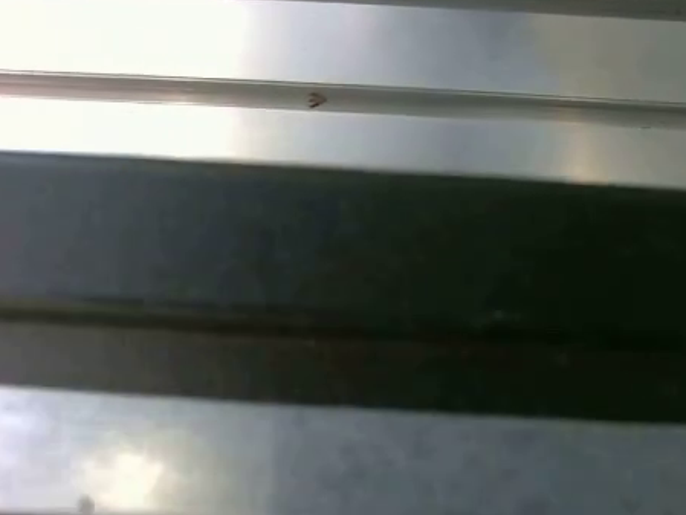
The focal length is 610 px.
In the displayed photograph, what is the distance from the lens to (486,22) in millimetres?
221

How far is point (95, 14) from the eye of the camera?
0.218 m

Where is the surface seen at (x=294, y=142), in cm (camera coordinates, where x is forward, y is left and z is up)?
(21.6, 1.7, 4.0)

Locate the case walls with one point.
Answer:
[339, 474]

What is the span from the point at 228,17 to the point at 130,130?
0.054m

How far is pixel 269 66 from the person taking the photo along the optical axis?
217 mm

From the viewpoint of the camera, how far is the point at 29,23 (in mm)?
217

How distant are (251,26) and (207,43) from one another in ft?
0.056

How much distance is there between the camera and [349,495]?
19.0 centimetres

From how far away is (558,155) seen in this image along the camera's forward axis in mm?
216

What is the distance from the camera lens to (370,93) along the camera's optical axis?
21.9cm

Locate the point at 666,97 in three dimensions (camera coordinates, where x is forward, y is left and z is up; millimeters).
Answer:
(217, -115, 57)

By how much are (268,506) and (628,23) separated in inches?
8.21

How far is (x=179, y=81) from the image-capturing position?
217 mm
